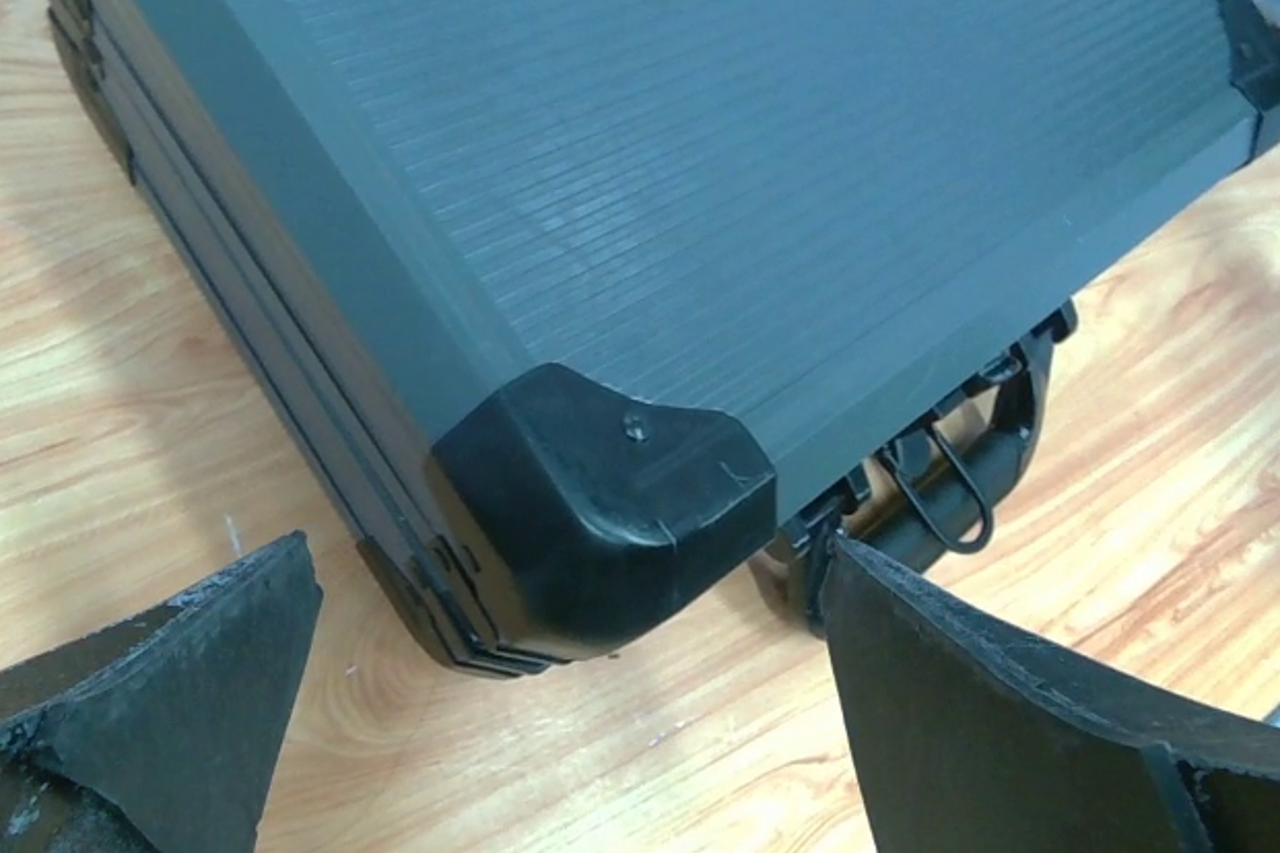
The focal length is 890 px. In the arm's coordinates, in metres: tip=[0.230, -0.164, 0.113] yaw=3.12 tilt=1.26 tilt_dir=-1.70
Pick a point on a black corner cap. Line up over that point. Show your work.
Black corner cap: at (607, 491)
Spot straight below the gripper: (568, 557)
Offset right in the picture ≈ 0.005 m
Offset up in the picture ≈ 0.011 m
Picture right, in the arm's axes = (cos(yaw), sin(yaw)) = (cos(3.12), sin(3.12)) = (-1.000, 0.022)
Picture up, in the arm's axes = (-sin(yaw), cos(yaw)) = (-0.022, -1.000)
Move = offset right × picture right + offset up × picture up = 0.005 × (-1.000, 0.022) + 0.011 × (-0.022, -1.000) = (-0.005, -0.011) m
New position = tip + move = (0.230, -0.164) + (-0.005, -0.011) = (0.225, -0.175) m
Length of the move = √((-0.005)² + (-0.011)²) = 0.012 m
Lined up before the move (within 0.02 m)? 0.012 < 0.02, so yes
